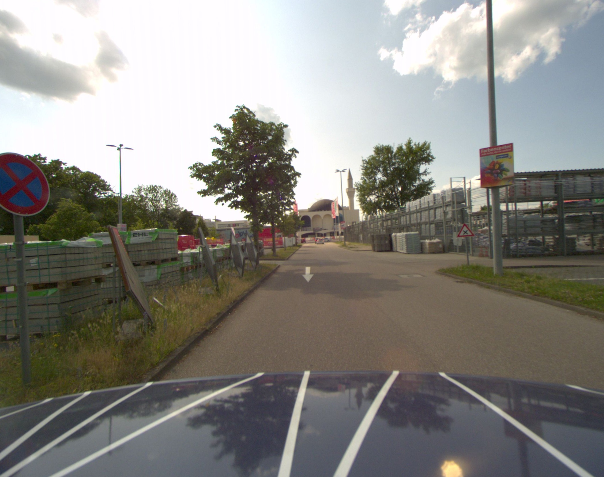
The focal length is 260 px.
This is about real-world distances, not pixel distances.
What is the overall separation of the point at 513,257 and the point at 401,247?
26.1 ft

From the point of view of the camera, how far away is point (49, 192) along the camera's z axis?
56012 mm

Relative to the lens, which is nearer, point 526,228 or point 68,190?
point 526,228

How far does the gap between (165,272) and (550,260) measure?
1736cm

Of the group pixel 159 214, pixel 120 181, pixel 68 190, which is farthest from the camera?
pixel 159 214

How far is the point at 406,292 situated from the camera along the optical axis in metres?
7.46

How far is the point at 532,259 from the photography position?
13.6 m

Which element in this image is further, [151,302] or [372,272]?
[372,272]

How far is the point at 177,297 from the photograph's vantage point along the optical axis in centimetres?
598

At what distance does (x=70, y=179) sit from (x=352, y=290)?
7251cm

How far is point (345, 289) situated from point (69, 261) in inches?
259

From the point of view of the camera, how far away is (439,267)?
40.3ft

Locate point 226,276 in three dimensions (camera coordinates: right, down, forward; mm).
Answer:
(-2632, 1315, 9154)

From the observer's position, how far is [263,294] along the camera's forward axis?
26.2 ft

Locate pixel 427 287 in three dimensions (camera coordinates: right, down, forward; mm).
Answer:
(3830, 1508, 7944)

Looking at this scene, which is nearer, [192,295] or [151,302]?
[151,302]

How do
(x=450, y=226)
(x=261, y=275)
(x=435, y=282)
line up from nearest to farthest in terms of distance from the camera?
1. (x=435, y=282)
2. (x=261, y=275)
3. (x=450, y=226)

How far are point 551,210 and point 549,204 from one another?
51.1 inches

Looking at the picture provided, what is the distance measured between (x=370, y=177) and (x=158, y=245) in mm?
61605

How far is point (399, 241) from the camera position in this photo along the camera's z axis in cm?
2198

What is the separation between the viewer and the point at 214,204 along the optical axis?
549 inches

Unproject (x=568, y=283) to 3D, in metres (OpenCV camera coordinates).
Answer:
(7.93, 1.33, 7.63)

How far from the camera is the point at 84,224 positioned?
22817 mm
